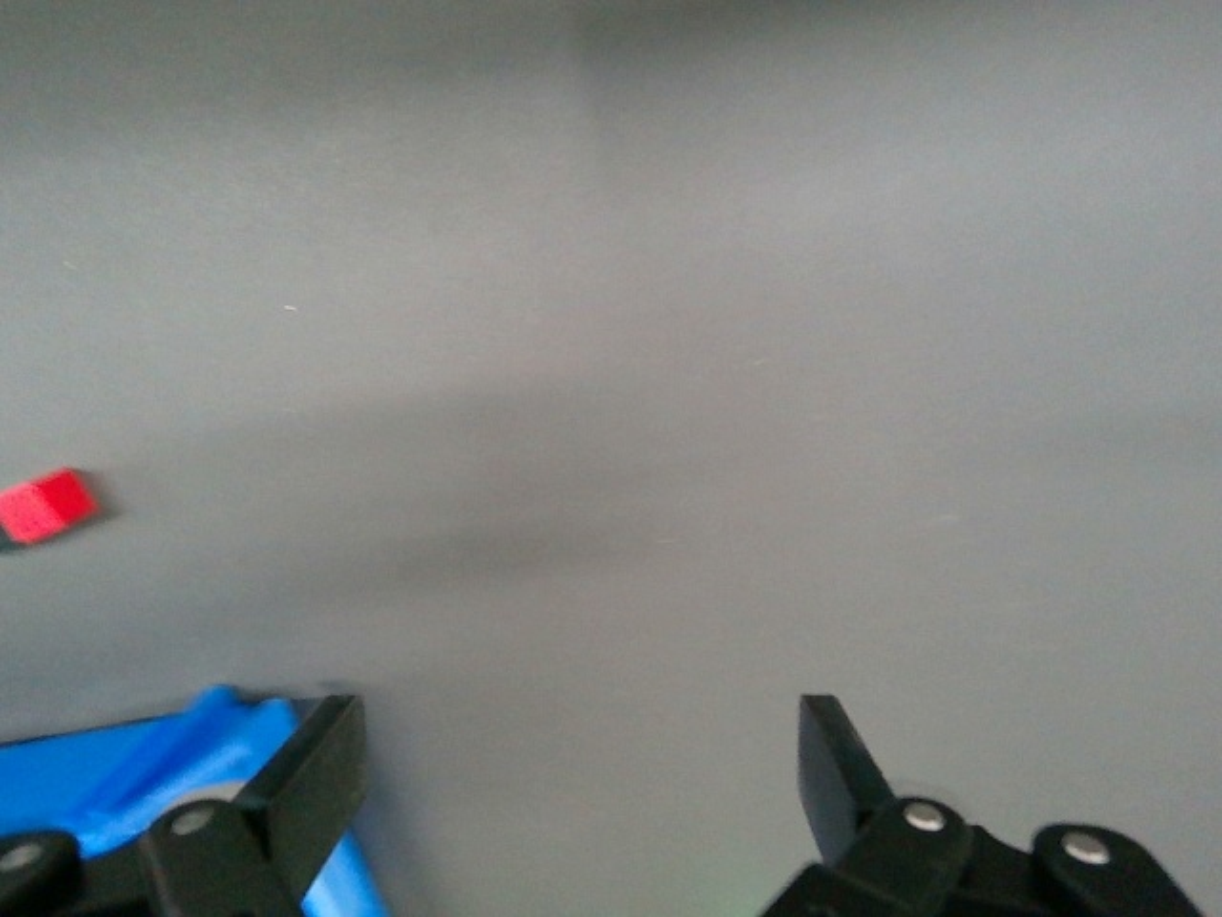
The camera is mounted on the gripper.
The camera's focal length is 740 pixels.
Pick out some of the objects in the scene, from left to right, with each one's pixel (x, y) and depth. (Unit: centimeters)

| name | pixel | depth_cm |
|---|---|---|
| red block | [37, 511] | 50.3 |
| blue plastic bag | [105, 788] | 49.3 |

